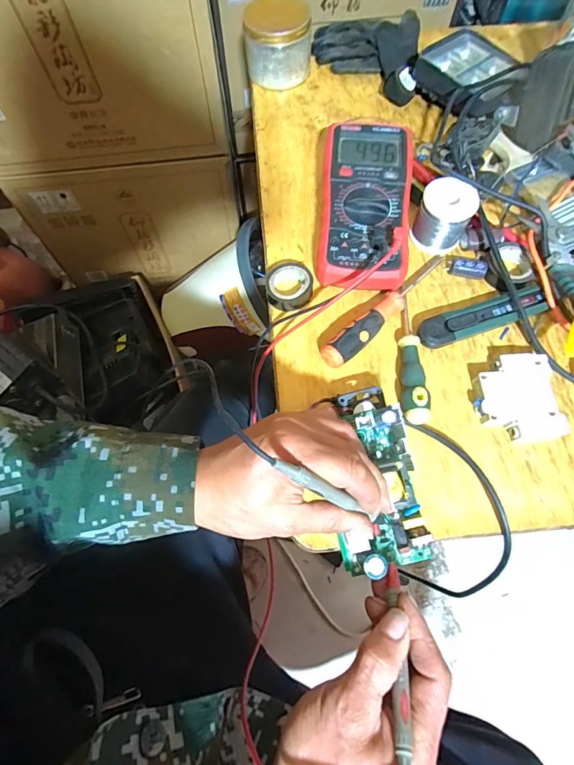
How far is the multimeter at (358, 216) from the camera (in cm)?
42.5
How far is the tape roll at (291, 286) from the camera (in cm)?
41.2
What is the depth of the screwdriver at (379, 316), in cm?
39.7
